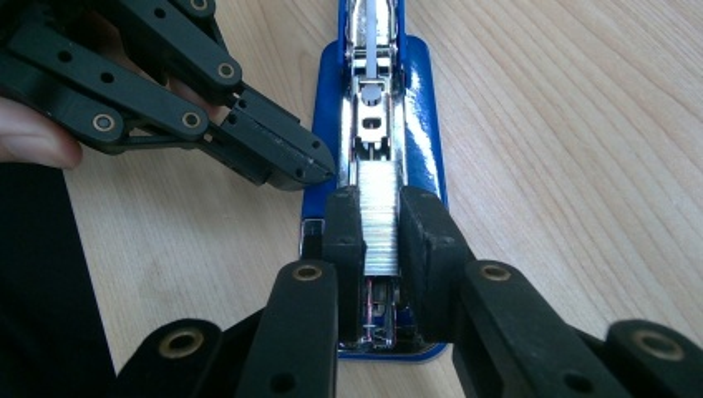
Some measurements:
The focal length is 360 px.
The open blue stapler at [418, 125] lies at a distance from the staple strip at [378, 221] of about 6 cm.
Going straight from the surface at [367, 45] to the surface at [78, 319] covers 16 cm.
The surface at [367, 45] has a depth from the camera of 13 cm.
The real-world distance between the surface at [251, 286] and the surface at [145, 264] is approximately 5 cm.
